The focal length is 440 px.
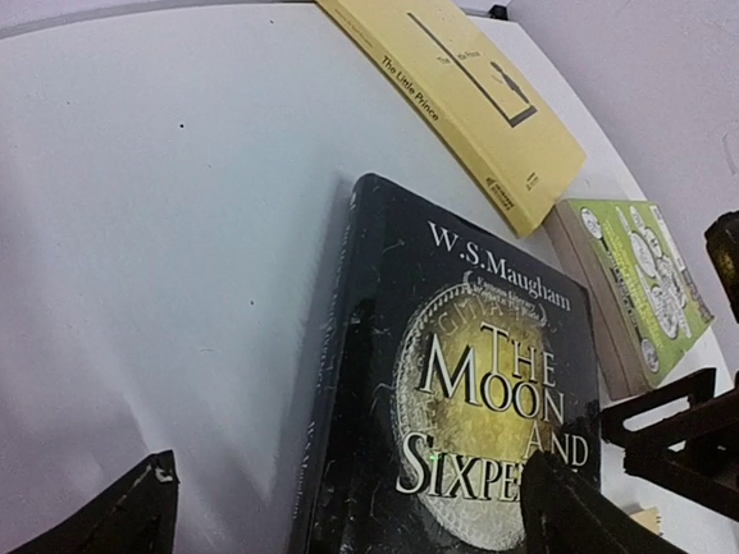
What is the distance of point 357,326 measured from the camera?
14.6cm

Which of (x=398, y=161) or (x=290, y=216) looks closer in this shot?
(x=290, y=216)

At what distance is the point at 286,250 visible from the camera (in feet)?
0.54

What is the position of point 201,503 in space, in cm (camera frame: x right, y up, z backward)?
(-5.0, -7.0, -11.5)

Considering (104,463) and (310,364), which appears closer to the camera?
(104,463)

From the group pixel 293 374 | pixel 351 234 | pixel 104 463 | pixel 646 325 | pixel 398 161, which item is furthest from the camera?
pixel 646 325

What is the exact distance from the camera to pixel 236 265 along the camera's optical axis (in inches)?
6.01

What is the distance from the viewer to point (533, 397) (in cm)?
17.6

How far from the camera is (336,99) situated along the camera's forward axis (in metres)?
0.21

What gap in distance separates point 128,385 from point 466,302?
0.429 feet

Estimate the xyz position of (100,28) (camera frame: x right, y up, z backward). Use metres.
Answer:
(-0.129, 0.120, -0.159)

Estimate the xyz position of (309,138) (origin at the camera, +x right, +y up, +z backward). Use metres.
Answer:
(-0.028, 0.064, -0.195)

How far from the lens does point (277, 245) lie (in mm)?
164

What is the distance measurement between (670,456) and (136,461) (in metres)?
0.18

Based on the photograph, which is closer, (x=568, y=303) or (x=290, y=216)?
(x=290, y=216)

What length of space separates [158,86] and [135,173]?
0.161 ft

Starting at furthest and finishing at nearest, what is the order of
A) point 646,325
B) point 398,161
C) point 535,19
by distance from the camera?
point 535,19 > point 646,325 > point 398,161

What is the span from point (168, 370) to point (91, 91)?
121mm

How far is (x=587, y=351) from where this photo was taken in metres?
0.21

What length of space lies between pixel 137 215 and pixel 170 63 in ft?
0.28

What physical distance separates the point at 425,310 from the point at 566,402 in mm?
90

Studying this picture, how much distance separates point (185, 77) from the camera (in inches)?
6.80

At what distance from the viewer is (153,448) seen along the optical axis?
0.11 meters
